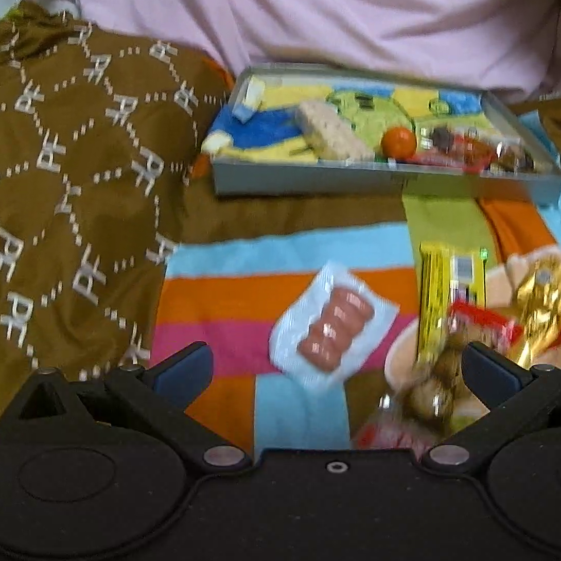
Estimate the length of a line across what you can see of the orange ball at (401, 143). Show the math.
True span ≈ 3.7 cm
Edges: (380, 143), (417, 143)
Span in the image = 417 − 380 = 37 px
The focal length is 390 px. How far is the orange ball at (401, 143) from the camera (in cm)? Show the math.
Depth = focal length × true span / span in the image = 390 × 3.7 / 37 = 39.0 cm
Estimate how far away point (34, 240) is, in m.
0.231
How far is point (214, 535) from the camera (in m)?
0.041
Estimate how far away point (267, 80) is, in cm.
48.9
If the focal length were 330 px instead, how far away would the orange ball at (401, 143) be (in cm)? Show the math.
Depth = focal length × true span / span in the image = 330 × 3.7 / 37 = 33.0 cm
